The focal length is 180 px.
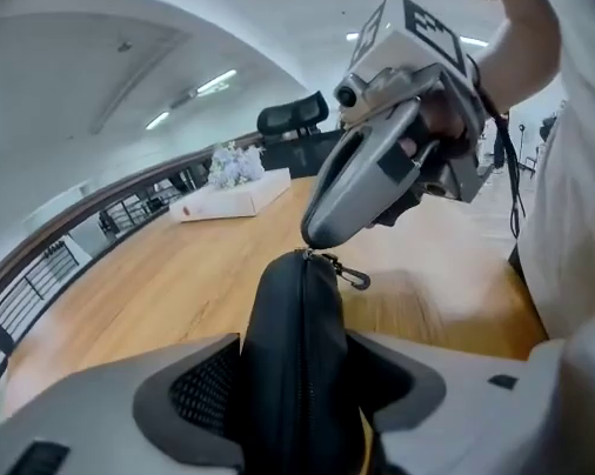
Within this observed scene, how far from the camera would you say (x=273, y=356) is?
3.04 inches

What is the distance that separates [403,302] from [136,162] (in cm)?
681.3

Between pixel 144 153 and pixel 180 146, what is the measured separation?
1190mm

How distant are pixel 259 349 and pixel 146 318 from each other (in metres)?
0.21

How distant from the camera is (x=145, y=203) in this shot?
3.38m

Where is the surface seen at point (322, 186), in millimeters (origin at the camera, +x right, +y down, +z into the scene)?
(18, -37, 127)

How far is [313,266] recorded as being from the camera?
0.372 feet

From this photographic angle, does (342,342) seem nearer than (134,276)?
Yes

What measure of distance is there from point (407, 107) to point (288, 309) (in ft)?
0.43

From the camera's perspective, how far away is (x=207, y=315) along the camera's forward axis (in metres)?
0.17

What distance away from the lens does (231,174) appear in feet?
1.40

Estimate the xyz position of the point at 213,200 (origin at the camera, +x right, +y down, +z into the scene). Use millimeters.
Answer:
(-206, -93, 412)

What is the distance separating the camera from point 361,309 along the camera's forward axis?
0.15 m

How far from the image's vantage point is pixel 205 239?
1.150 feet

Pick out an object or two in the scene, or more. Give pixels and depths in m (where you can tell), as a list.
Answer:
- black glasses case [292,312]
- box [229,196]: 0.392 m
- black office chair [295,119]: 0.717 m

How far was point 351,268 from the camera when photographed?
198 millimetres

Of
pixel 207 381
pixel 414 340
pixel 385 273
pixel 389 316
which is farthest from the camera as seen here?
pixel 385 273

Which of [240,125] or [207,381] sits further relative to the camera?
[240,125]
